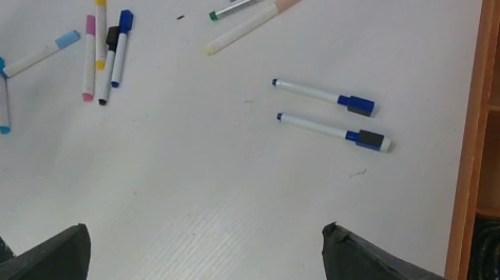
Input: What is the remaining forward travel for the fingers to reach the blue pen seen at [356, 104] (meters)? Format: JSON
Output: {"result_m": 0.223}
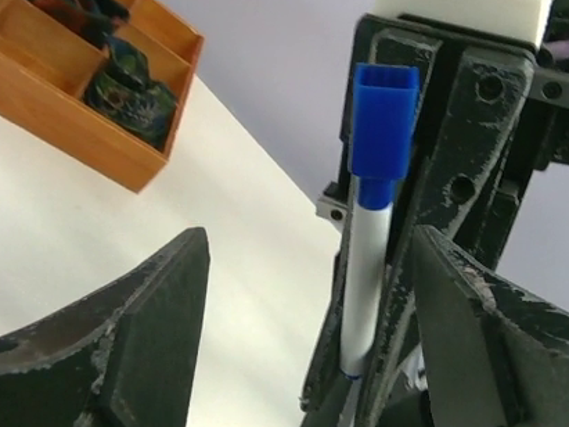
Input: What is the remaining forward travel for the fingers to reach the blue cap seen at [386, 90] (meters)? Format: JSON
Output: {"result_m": 0.011}
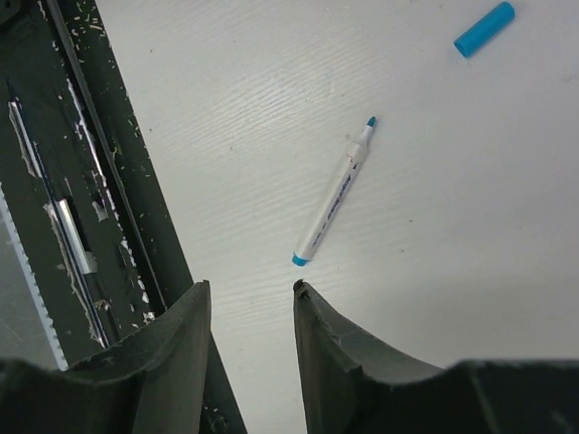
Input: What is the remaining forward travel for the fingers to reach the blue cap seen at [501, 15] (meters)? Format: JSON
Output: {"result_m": 0.156}
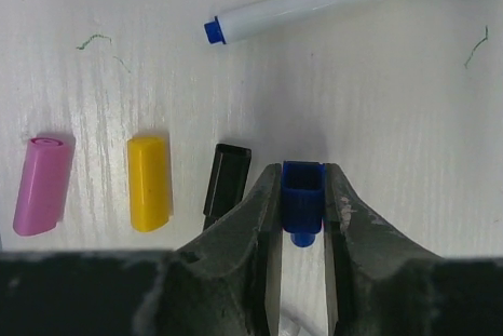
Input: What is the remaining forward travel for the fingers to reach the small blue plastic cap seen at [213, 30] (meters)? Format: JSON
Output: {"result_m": 0.027}
